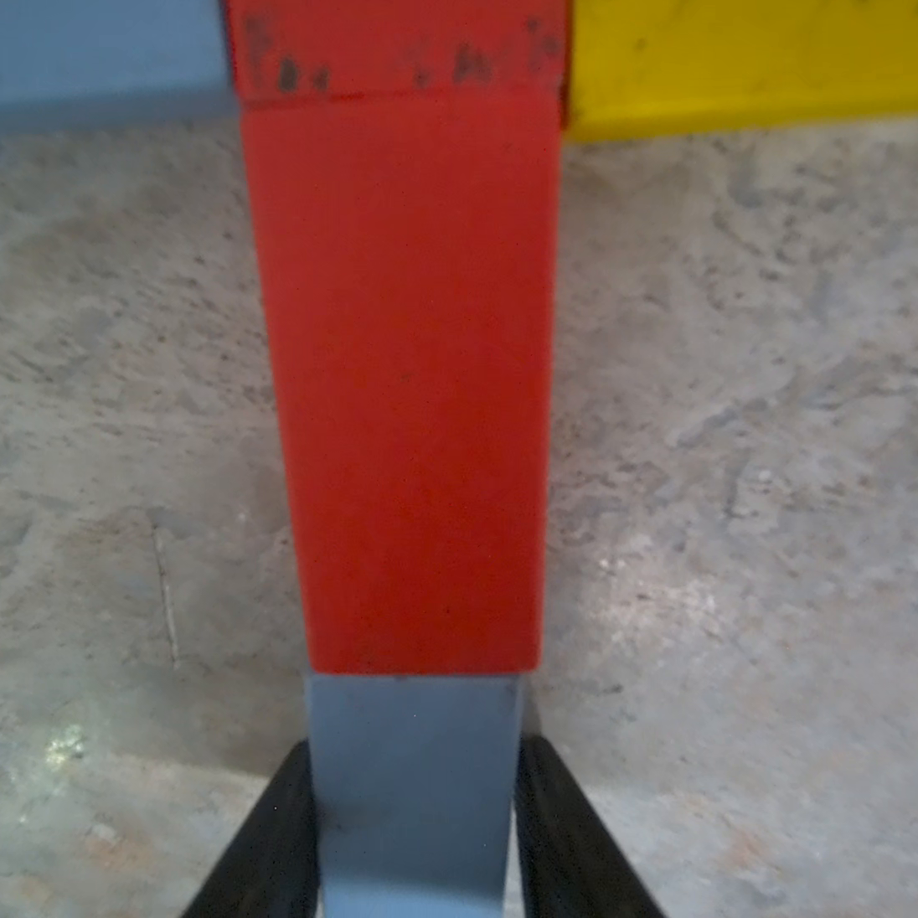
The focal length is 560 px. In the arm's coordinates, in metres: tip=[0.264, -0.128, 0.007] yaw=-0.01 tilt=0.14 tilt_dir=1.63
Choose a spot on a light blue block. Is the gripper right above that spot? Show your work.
Light blue block: at (416, 741)
Spot straight below the gripper: (424, 757)
Offset right in the image ≈ -0.001 m
Offset up in the image ≈ 0.017 m
Image right, in the arm's axes = (cos(yaw), sin(yaw)) = (cos(-0.01), sin(-0.01)) = (1.000, -0.010)
Image up, in the arm's axes = (-sin(yaw), cos(yaw)) = (0.010, 1.000)
Move = offset right * image right + offset up * image up = -0.001 * (1.000, -0.010) + 0.017 * (0.010, 1.000) = (-0.001, 0.017) m
Goal = tip + move = (0.264, -0.128) + (-0.001, 0.017) = (0.263, -0.111) m
Length of the move = sqrt((-0.001)^2 + 0.017^2) = 0.017 m
Lined up (within 0.02 m)? 0.017 < 0.02, so yes
